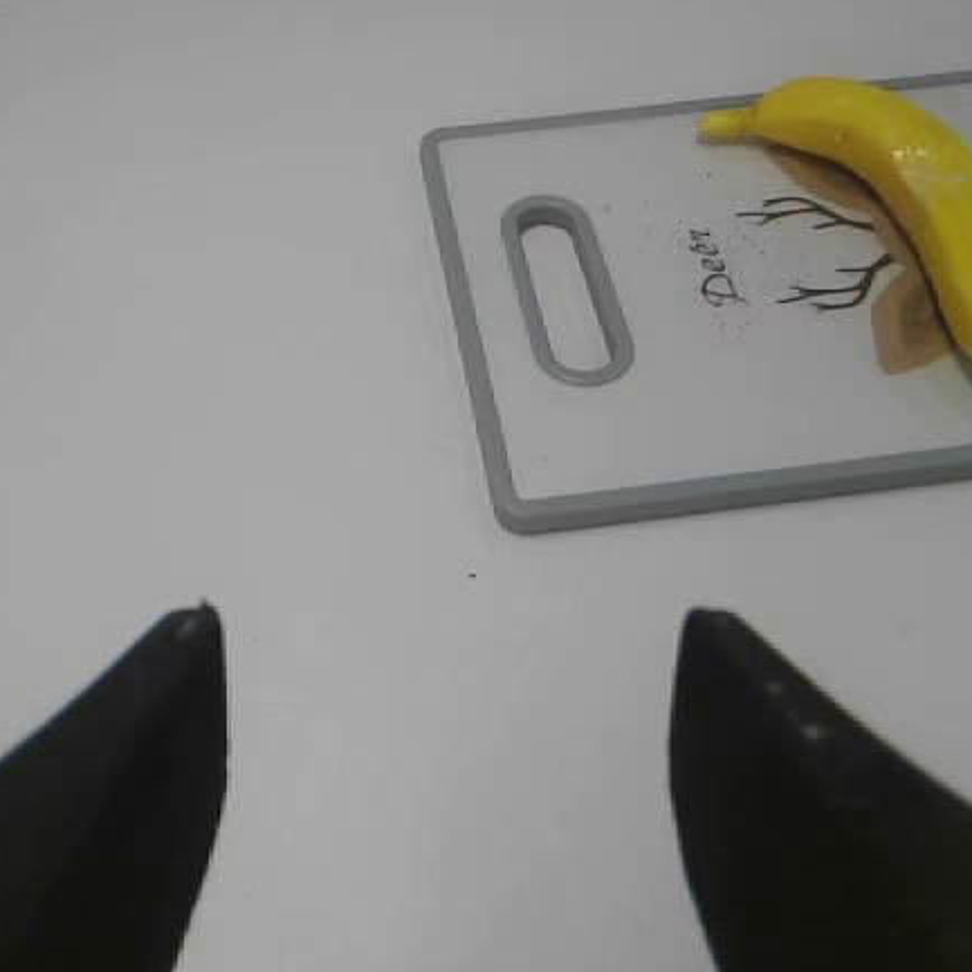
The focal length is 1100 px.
- What's the depth to the cutting board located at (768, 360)?
- I'd say 0.433 meters.
- Camera view: the cutting board left or right of the gripper?
- Looks like right.
